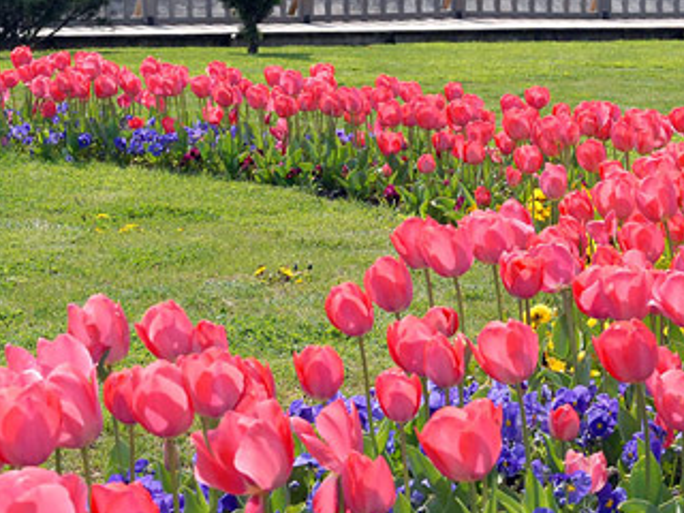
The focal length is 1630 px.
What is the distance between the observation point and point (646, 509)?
316 cm

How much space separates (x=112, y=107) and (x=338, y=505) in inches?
266

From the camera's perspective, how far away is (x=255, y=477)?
7.61ft

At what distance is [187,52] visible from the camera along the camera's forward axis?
1855 cm

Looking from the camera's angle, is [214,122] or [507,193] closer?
[507,193]

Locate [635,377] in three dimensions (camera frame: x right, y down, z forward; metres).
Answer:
(0.53, 0.22, 2.93)

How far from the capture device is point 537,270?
10.9 feet

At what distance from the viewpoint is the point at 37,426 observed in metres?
2.21

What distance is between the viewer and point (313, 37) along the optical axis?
20.6 m

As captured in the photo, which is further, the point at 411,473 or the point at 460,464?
the point at 411,473

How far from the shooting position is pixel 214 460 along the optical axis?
7.86 feet

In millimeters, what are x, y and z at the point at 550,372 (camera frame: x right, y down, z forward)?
(513, 287, 4012)

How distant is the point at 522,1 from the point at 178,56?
42.5 feet

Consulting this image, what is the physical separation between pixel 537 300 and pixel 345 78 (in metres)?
9.65

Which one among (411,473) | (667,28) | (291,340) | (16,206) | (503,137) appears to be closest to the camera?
(411,473)

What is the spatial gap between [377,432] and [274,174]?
16.1ft

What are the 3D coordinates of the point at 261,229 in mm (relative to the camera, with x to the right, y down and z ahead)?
(-357, -120, 7305)

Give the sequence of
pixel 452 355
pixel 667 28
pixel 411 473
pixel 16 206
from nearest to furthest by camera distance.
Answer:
pixel 452 355
pixel 411 473
pixel 16 206
pixel 667 28

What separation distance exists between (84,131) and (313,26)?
1248 centimetres

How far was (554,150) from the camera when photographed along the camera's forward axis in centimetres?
609

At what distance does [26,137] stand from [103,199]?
1.58 m

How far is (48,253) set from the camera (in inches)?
270

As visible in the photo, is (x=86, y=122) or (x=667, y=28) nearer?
(x=86, y=122)
